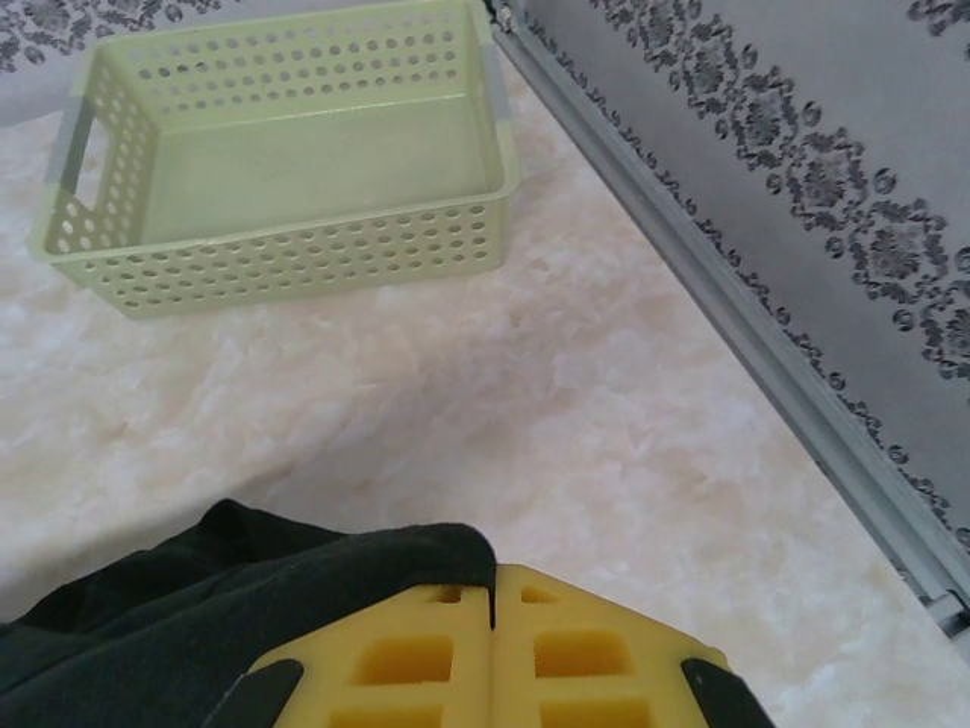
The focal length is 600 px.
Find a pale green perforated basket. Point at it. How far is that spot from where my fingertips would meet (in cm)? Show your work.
Where the fingertips would meet: at (489, 595), depth ≈ 9.3 cm
Pale green perforated basket: at (287, 150), depth ≈ 48.5 cm
Ahead = object depth - fingertip depth = 48.5 - 9.3 = 39.2 cm
Right of the fingertips ≈ -16.2 cm
Down from the fingertips ≈ -21.5 cm
Total distance = √(ahead² + right² + down²) = √(39.2² + (-16.2)² + (-21.5)²) = 47.6 cm
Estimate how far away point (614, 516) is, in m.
0.34
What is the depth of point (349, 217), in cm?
34.9
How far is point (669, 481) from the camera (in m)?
0.35
